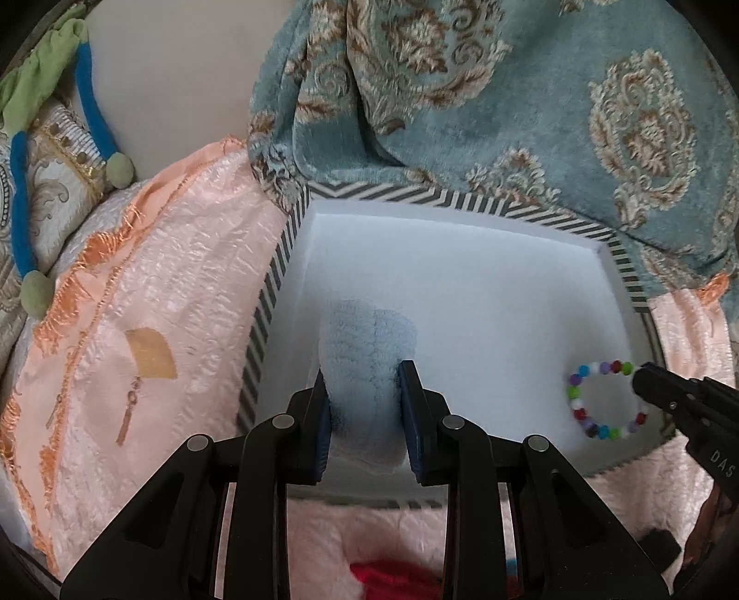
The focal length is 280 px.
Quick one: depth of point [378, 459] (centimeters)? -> Approx. 10.2 cm.
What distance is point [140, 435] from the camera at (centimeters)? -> Approx. 14.5 cm.
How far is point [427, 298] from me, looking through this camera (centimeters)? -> Approx. 20.8 cm.
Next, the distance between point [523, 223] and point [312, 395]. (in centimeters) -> Approx. 24.8 cm.
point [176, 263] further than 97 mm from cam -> Yes.
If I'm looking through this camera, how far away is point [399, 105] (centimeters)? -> Approx. 23.7 cm.
